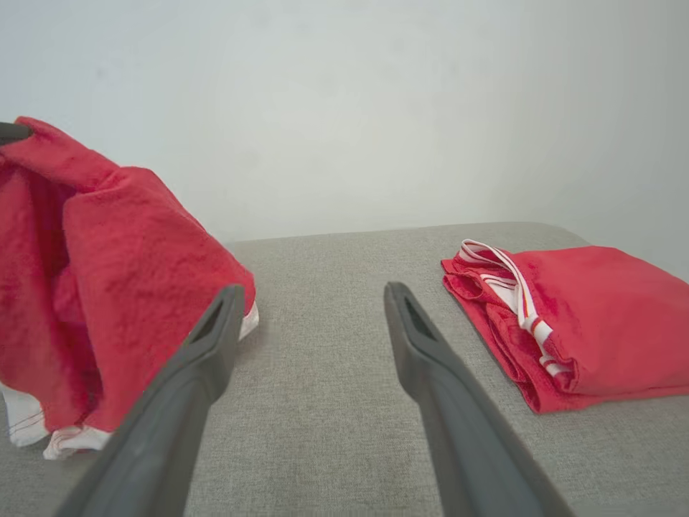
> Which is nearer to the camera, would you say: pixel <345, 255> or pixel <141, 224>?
pixel <141, 224>
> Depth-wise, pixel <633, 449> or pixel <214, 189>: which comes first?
pixel <633, 449>
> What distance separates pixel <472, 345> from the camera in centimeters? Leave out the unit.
27
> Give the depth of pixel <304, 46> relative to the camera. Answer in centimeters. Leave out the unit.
56
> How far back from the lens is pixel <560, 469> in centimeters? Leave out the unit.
19
